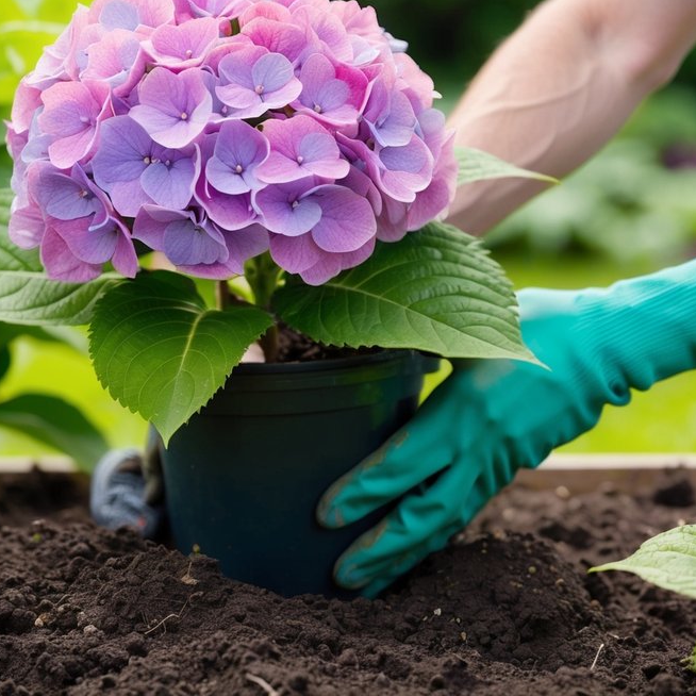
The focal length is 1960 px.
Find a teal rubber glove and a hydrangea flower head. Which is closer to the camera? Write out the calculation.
Teal rubber glove: pixel (542, 399), depth ≈ 112.2 cm
Hydrangea flower head: pixel (225, 128), depth ≈ 97.1 cm
Compare the depths: 97.1 < 112.2
Answer: hydrangea flower head
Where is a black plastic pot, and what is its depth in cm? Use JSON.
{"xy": [285, 464], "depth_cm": 107.6}
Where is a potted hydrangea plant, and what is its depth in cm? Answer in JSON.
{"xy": [235, 243], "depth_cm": 99.1}
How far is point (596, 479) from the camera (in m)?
1.400
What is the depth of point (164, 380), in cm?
99.4
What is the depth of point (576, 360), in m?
1.132
